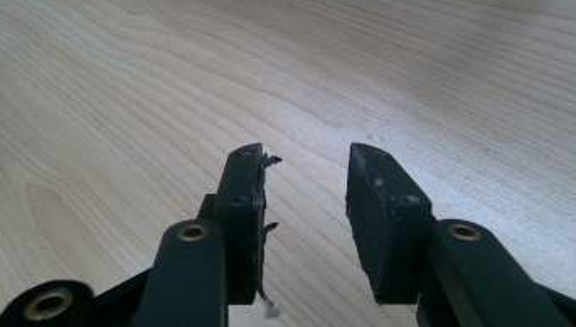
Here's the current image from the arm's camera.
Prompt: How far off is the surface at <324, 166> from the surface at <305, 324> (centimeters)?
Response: 6.7cm

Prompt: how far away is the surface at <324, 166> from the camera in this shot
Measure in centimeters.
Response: 16.6cm

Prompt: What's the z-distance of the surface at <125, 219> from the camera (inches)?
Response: 7.6in

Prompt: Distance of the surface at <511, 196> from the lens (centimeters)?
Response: 14.0cm

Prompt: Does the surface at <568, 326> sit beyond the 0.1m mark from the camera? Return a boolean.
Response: false

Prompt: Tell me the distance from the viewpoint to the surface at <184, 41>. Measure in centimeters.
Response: 21.4cm

